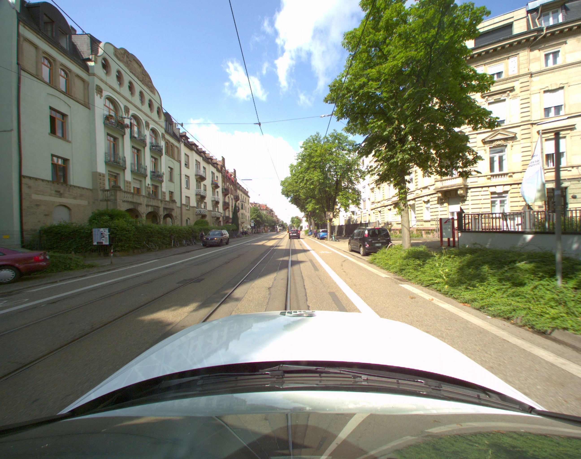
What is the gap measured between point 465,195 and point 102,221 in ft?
94.8

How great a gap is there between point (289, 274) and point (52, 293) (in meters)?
6.69

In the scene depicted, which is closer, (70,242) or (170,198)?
(70,242)

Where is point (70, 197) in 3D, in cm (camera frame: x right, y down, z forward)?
(-1755, -238, 1701)

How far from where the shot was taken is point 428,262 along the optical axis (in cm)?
668

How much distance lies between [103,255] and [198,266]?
29.7 ft

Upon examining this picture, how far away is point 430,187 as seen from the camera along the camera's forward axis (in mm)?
22542

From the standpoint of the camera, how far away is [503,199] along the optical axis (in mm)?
18588

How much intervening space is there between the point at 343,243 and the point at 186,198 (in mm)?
28049

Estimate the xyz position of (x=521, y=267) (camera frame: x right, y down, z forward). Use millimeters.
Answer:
(4300, 726, 4121)

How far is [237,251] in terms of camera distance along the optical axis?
1646 cm

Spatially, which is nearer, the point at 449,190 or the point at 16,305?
the point at 16,305

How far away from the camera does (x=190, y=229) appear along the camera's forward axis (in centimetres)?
2375

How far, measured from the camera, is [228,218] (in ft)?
195

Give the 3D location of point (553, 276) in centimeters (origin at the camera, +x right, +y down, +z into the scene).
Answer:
(436, 81, 367)

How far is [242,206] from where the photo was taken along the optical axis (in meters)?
74.0

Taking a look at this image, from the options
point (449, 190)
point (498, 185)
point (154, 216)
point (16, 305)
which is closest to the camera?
point (16, 305)

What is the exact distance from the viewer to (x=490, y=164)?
1859 centimetres

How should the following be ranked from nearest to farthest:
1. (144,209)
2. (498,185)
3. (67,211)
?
(67,211), (498,185), (144,209)

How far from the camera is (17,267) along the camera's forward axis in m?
7.65

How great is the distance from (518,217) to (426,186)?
13154 mm

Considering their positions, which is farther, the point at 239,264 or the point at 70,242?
the point at 70,242

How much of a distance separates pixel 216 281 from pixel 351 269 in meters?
4.95
